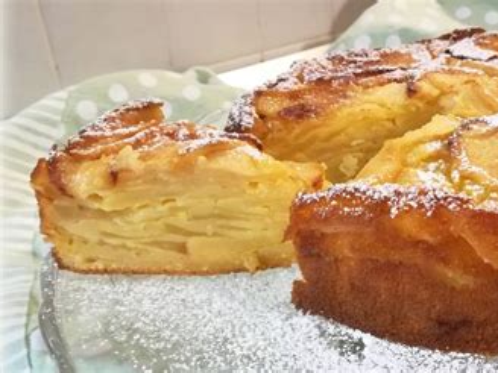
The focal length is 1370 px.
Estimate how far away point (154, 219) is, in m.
0.552
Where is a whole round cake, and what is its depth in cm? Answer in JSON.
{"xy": [491, 188], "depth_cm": 48.5}
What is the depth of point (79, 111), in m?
0.698
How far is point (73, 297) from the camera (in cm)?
52.7
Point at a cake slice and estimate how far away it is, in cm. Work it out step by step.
Location: (166, 197)
Opposite edges: (35, 191), (321, 185)
Apparent span = √((321 - 35)² + (191 - 185)²) = 286 px
Physical span ≈ 11.5 cm
Depth = focal length × physical span / apparent span = 1370 × 11.5 / 286 = 55.1 cm
